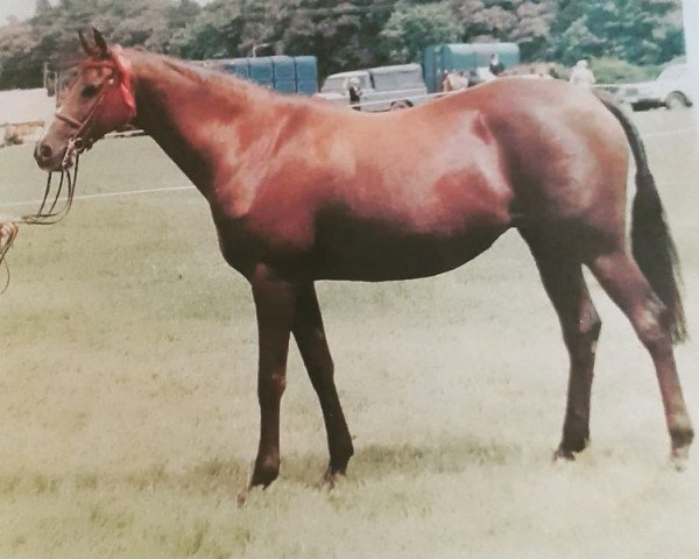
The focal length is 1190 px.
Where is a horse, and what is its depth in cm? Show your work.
Pixel: (397, 211)
Edges: (53, 122), (677, 281)
Size in pixels = √((677 - 53)² + (281 - 122)²) = 644 px
Actual size ≈ 232.0 cm
Distance = focal length · actual size / size in pixels = 1190 · 232.0 / 644 = 428.7 cm
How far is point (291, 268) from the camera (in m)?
4.242
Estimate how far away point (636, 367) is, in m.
4.390
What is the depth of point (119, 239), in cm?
443.6
